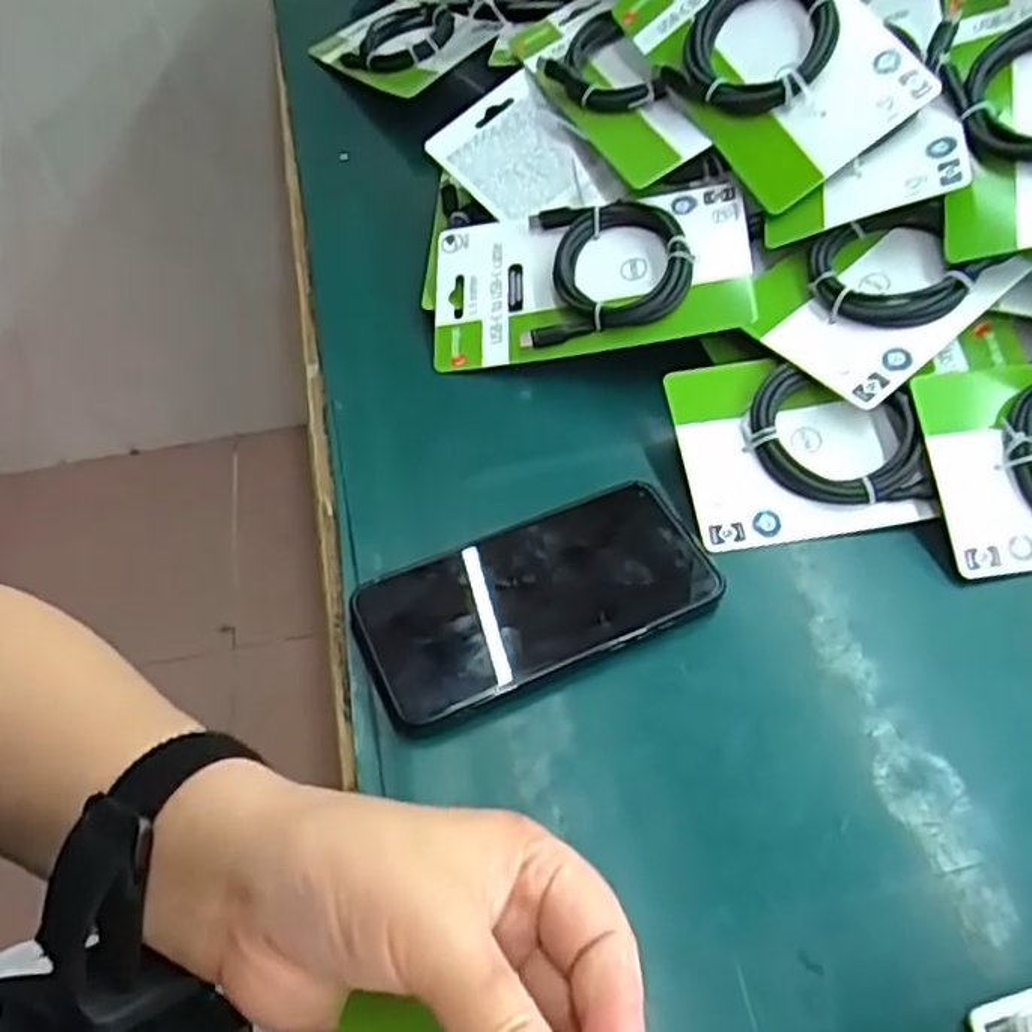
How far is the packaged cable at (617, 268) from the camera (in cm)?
49.5
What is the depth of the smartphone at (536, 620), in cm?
39.4
